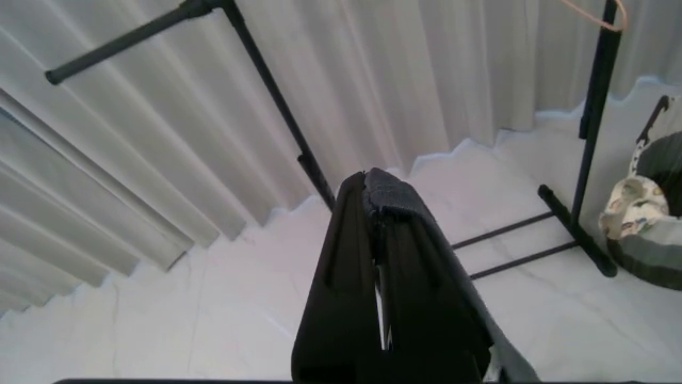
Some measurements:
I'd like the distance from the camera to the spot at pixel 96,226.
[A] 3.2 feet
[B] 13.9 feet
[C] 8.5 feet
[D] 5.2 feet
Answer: D
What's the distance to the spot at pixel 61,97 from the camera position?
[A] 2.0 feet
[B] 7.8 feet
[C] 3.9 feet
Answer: C
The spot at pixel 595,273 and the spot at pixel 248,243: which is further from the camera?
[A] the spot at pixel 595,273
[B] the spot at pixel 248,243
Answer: B
